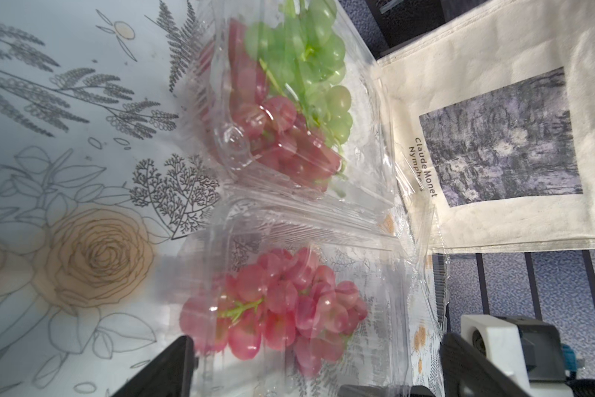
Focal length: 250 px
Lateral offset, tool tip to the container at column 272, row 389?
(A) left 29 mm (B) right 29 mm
A
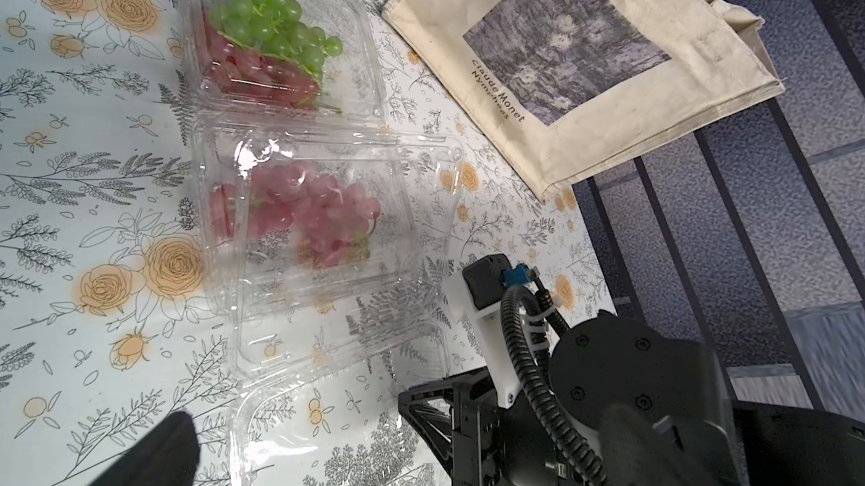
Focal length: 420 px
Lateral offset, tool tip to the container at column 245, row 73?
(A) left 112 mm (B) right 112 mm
A
